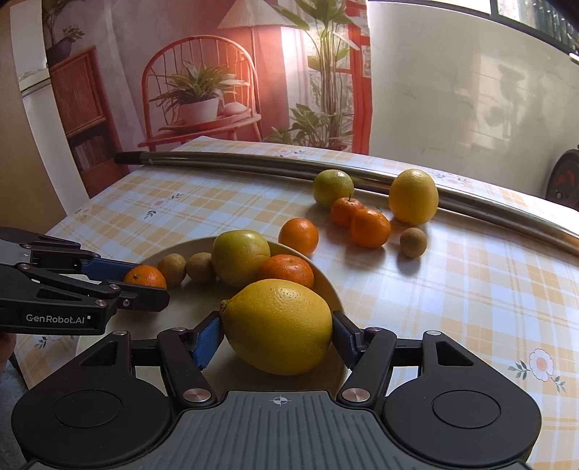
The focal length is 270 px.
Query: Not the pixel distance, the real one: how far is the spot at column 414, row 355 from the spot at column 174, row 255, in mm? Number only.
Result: 202
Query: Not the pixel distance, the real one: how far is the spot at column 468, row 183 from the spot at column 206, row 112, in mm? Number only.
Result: 857
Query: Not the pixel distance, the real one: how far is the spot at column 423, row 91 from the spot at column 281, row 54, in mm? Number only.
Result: 716
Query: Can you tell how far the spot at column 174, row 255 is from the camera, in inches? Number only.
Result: 8.8
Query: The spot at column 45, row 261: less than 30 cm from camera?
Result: yes
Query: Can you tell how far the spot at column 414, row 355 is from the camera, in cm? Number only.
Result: 8.0
